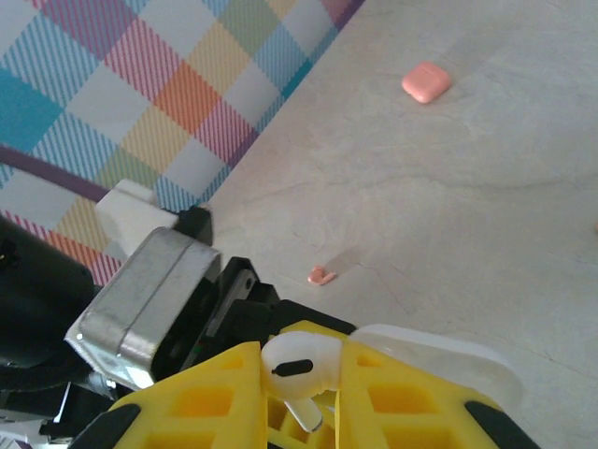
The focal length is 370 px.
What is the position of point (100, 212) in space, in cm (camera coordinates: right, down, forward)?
(-7.0, -0.5, 13.2)

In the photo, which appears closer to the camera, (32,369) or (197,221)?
(197,221)

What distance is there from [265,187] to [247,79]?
0.754ft

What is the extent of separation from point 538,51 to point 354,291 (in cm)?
32.8

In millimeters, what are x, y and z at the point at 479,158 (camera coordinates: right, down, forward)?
(191, -69, 377)

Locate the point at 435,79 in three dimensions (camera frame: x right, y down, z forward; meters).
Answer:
(0.171, -0.177, 0.441)

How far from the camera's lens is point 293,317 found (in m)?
0.162

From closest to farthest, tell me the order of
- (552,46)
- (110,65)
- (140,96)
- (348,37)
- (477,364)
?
1. (477,364)
2. (552,46)
3. (110,65)
4. (140,96)
5. (348,37)

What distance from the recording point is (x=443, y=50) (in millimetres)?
483

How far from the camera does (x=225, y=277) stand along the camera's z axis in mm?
185

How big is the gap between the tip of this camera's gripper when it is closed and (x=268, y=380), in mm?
15

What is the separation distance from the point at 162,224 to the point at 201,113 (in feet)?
1.846

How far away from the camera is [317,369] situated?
0.080m

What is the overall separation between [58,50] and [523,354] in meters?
0.642

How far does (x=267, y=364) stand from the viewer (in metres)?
0.081

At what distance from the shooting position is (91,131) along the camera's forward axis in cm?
55.9

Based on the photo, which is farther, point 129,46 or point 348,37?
point 348,37

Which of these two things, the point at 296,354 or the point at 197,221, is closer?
the point at 296,354

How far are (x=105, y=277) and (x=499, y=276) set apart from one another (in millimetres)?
627

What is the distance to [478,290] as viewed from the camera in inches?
12.52

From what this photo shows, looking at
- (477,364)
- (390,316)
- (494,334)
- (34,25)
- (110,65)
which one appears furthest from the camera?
(110,65)

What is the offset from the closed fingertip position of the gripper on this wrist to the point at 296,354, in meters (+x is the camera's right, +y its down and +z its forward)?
(-0.001, -0.007, -0.011)

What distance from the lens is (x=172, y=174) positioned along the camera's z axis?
25.83 inches

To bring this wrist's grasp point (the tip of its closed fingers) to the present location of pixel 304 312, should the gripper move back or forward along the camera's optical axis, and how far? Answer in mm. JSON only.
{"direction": "forward", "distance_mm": 71}

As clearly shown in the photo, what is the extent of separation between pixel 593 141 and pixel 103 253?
69.1cm

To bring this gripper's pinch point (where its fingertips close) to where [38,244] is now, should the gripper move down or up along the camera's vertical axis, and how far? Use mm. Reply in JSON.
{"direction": "up", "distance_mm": 27}

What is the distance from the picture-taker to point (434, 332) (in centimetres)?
32.3
